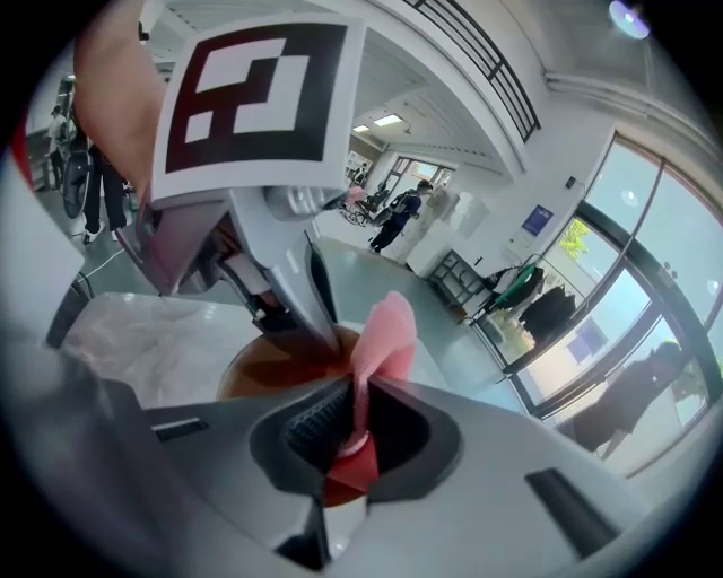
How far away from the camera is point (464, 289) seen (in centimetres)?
219.8

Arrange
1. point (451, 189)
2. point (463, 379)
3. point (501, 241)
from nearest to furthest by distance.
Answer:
point (463, 379)
point (501, 241)
point (451, 189)

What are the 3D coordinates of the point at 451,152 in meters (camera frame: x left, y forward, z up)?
(-1.970, 2.980, 3.088)

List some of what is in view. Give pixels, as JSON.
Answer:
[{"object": "brown bowl", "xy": [261, 368]}, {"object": "pink cloth", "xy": [384, 333]}]

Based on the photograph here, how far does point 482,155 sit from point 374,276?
3.191 metres

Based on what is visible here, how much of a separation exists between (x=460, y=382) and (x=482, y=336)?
134.1 cm

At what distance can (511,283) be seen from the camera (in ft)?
5.929

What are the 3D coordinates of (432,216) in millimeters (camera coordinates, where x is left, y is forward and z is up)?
(-1305, 2992, 1408)

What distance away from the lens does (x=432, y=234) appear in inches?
112.53

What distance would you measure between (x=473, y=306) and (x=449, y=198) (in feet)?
6.441

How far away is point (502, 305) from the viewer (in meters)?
1.841

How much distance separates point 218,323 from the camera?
248 mm

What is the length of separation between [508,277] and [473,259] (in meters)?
0.705

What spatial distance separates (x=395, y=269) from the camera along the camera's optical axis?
2.741 meters

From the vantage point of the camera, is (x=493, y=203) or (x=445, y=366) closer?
(x=445, y=366)

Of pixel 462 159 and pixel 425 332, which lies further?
pixel 462 159

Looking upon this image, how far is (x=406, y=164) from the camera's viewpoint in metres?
4.782

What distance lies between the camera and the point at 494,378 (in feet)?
5.771
